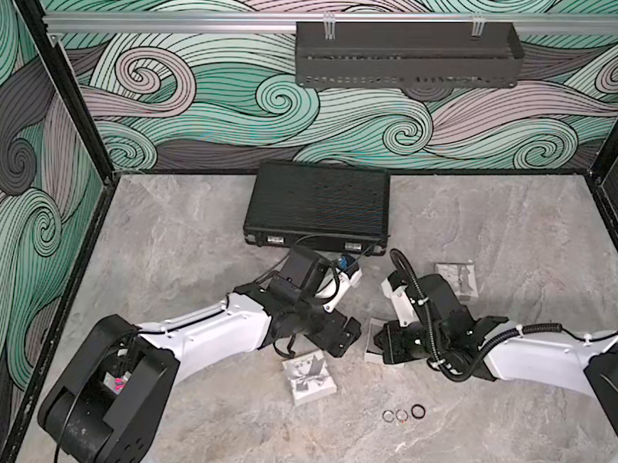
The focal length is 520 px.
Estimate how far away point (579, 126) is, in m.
1.194
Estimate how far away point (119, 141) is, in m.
1.218
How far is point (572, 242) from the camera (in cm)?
110.9
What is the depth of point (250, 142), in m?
1.217
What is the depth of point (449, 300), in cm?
73.3
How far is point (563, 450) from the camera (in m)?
0.832
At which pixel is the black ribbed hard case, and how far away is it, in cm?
(348, 194), 111.0 cm
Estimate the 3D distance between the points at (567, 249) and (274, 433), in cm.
70.4
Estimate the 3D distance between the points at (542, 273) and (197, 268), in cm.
70.9
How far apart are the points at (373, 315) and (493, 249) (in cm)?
30.7
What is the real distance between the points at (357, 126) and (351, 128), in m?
0.014
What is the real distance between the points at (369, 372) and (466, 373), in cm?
29.0
